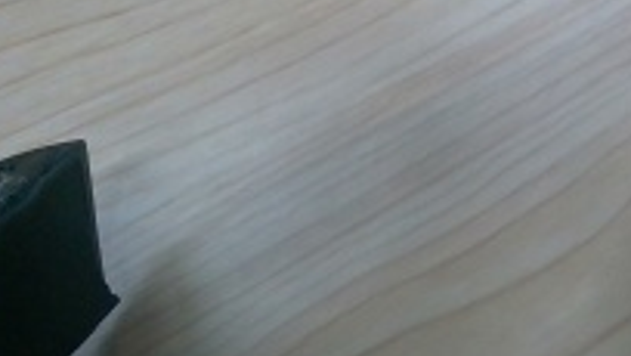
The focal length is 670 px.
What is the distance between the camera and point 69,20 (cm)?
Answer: 12.6
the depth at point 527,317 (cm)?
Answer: 9.7
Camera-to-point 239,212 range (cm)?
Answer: 10.8
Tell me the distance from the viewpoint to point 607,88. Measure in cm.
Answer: 10.9
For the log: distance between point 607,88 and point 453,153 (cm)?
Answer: 2.9
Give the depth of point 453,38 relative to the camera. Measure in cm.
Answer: 11.6
